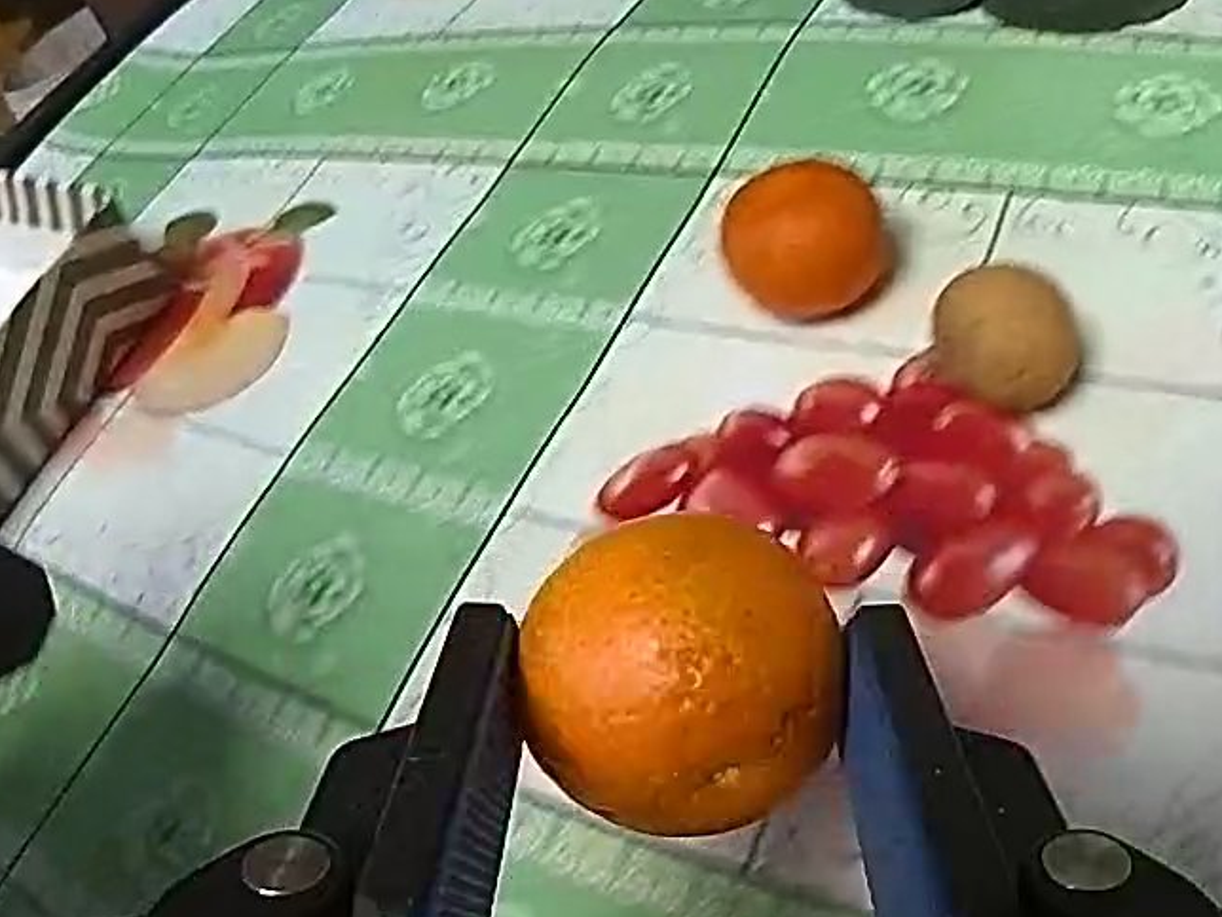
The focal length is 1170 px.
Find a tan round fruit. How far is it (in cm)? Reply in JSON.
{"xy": [1002, 319], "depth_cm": 17.4}
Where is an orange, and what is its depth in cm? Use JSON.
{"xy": [674, 644], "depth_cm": 10.7}
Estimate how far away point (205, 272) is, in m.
0.302
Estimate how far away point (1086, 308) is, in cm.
19.9
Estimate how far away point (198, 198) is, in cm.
33.4
